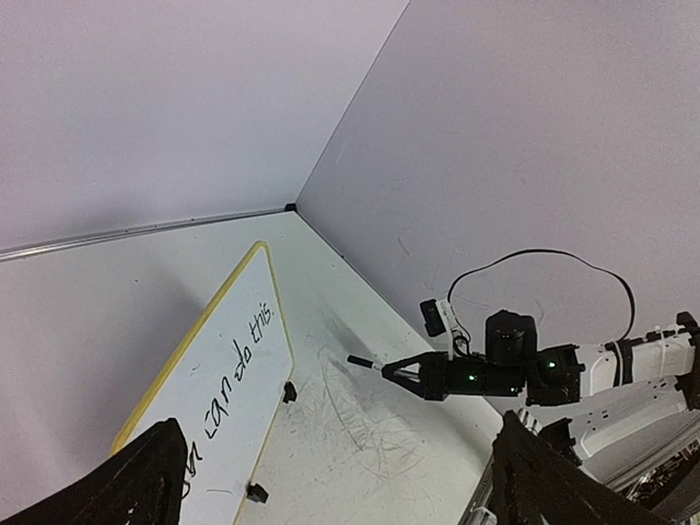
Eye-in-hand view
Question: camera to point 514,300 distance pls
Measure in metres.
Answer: around 0.677 metres

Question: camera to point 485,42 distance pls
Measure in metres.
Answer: around 0.617 metres

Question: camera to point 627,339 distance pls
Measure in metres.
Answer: around 0.389 metres

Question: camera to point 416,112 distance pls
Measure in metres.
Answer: around 0.736 metres

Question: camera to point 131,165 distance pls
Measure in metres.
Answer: around 0.540 metres

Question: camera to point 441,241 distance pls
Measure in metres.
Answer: around 0.751 metres

